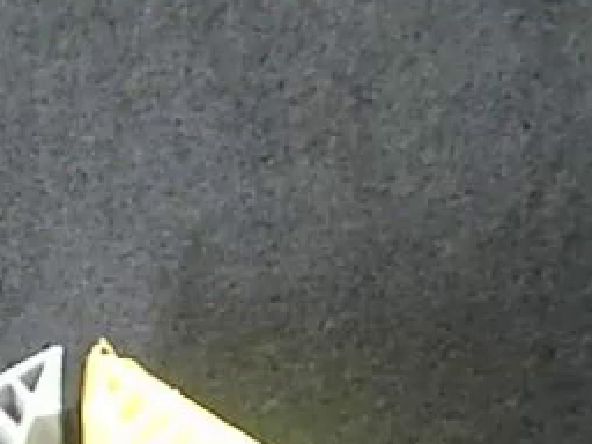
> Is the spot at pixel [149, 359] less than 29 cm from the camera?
Yes
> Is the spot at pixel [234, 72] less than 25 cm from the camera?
Yes
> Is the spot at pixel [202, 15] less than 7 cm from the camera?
No
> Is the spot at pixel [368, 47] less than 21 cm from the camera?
Yes
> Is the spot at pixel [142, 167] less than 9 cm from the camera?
No
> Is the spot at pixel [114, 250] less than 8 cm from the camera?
No
